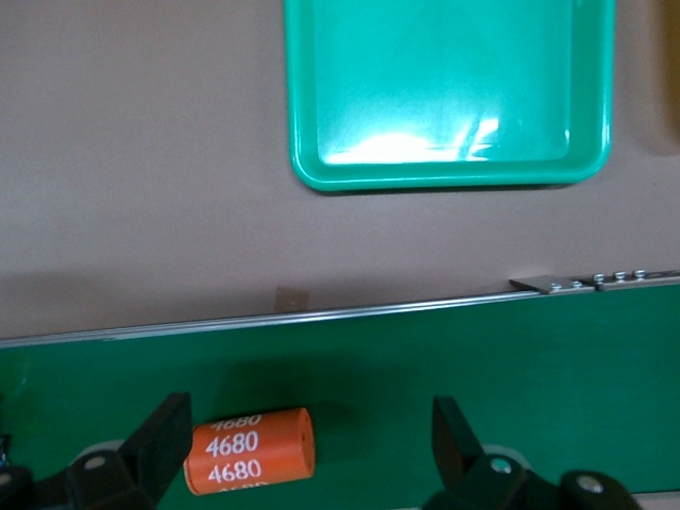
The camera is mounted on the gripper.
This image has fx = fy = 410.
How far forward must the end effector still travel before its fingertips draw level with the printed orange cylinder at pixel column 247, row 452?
7.7 cm along the approach axis.
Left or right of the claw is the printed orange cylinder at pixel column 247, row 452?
Left for the printed orange cylinder at pixel column 247, row 452.
